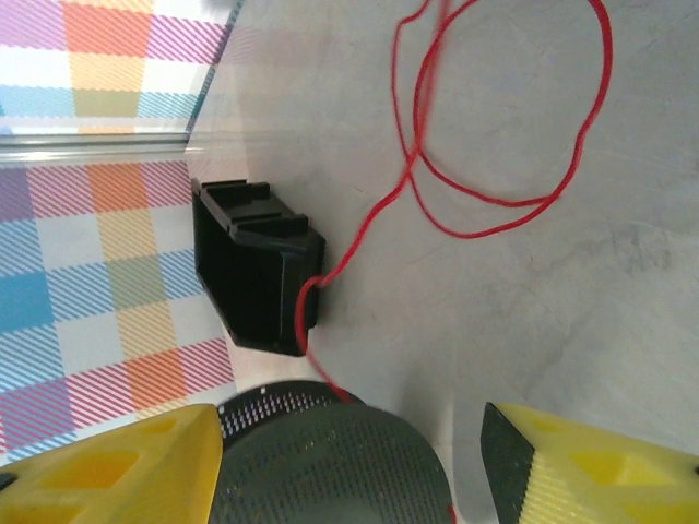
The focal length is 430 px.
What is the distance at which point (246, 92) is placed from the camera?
1.611ft

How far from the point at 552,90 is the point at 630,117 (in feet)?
0.122

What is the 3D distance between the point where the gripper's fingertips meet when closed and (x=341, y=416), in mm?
167

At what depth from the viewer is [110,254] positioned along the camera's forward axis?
0.747 meters

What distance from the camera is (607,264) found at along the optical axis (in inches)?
7.15

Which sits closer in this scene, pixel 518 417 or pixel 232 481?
pixel 518 417

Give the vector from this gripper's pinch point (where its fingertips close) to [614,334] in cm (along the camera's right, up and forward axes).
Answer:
(11.5, 0.4, 9.1)

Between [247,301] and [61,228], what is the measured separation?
0.463m

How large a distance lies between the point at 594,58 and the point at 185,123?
2.415ft

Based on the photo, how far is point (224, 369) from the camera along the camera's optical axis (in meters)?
0.808

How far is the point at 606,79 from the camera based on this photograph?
6.68 inches

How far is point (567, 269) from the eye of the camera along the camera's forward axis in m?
0.197

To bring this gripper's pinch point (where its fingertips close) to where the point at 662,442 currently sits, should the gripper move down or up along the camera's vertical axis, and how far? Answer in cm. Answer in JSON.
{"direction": "down", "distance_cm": 3.9}

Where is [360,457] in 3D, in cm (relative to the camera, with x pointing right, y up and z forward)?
(1.0, -11.5, 25.3)

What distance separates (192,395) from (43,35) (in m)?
0.581

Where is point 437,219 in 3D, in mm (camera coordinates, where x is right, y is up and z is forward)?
(57, 27, 264)

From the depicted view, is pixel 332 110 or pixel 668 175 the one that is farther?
pixel 332 110

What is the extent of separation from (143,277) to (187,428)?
764mm

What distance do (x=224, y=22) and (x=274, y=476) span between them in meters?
0.517

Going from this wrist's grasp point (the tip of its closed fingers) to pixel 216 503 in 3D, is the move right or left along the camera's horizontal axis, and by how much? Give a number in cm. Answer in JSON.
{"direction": "left", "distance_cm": 6.5}

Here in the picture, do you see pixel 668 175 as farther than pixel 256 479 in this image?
No

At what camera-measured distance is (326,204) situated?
377 millimetres

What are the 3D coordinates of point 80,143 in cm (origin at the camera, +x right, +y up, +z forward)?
(-45.3, 20.6, 73.0)

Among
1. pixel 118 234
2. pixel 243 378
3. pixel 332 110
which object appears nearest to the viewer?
pixel 332 110

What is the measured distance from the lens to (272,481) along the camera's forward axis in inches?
8.88

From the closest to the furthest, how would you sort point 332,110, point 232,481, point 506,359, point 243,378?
1. point 232,481
2. point 506,359
3. point 332,110
4. point 243,378

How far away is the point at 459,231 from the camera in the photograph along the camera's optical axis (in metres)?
0.251
